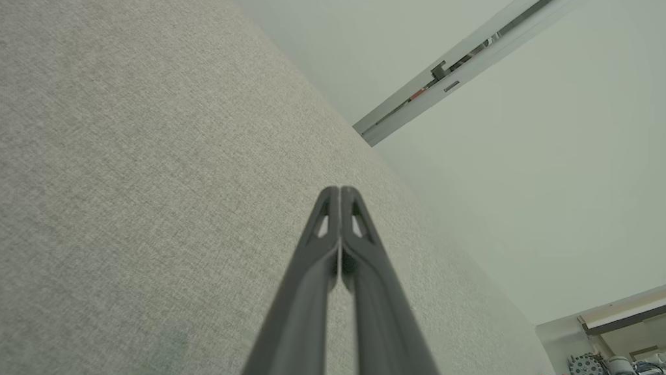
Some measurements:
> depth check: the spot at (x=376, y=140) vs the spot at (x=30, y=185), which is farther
spot at (x=376, y=140)
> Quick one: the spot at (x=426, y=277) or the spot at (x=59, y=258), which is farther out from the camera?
spot at (x=426, y=277)
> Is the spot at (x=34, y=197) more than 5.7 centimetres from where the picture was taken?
Yes.
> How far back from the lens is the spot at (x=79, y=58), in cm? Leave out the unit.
18.1
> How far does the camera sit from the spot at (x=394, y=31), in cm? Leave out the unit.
64.9
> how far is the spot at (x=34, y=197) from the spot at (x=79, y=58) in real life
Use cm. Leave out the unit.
9.5
